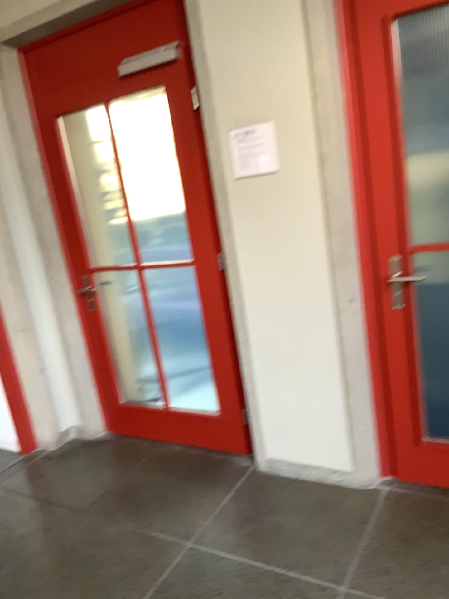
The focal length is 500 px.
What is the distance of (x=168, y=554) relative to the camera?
7.00 ft

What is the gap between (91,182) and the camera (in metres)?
3.16

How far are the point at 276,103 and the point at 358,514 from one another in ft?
5.91

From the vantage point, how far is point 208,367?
278 centimetres

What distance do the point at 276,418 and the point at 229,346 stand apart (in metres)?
0.44

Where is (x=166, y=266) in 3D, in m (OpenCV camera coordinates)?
(-0.32, -0.17, 2.71)

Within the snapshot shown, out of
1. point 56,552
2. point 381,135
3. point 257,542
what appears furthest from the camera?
point 56,552

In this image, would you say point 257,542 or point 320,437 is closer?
point 257,542

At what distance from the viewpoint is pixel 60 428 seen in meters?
3.39

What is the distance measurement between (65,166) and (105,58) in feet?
2.08

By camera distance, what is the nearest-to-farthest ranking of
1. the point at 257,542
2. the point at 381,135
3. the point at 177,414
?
the point at 381,135 → the point at 257,542 → the point at 177,414

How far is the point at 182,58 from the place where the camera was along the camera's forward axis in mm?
2340

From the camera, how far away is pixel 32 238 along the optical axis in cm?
309

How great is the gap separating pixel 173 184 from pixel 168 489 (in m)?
1.56

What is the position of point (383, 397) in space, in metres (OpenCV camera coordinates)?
(0.72, 0.45, 2.29)

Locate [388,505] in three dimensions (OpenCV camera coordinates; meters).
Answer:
(0.72, 0.92, 2.22)

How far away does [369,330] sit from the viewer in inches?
87.0

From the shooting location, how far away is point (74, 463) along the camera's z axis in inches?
118

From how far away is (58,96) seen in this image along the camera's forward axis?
109 inches

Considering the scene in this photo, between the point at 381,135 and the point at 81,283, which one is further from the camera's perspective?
the point at 81,283

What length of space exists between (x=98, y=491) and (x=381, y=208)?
2011mm

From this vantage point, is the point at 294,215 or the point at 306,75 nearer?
the point at 306,75

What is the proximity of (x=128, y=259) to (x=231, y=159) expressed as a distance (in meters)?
1.21
